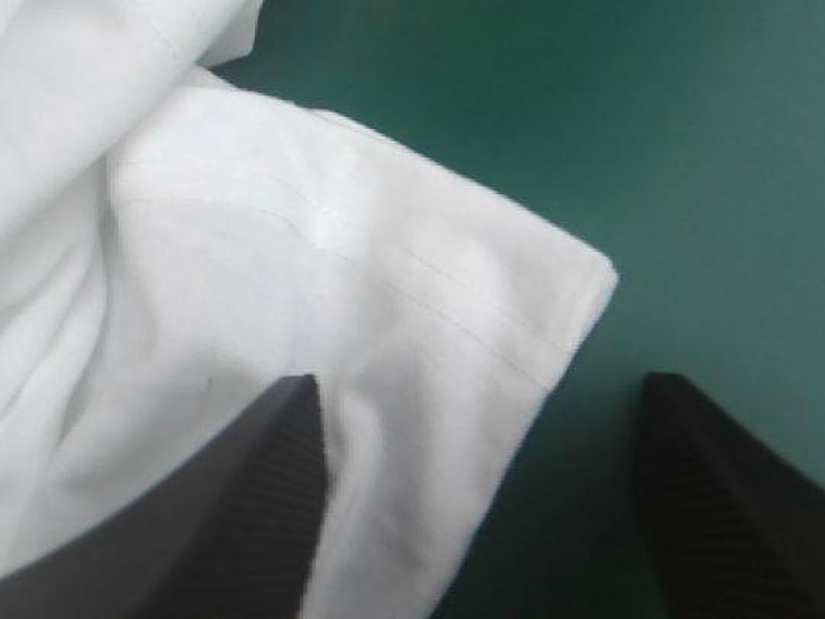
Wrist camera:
1. gripper cam: up or down to line up with the T-shirt @ x=364, y=298?
Up
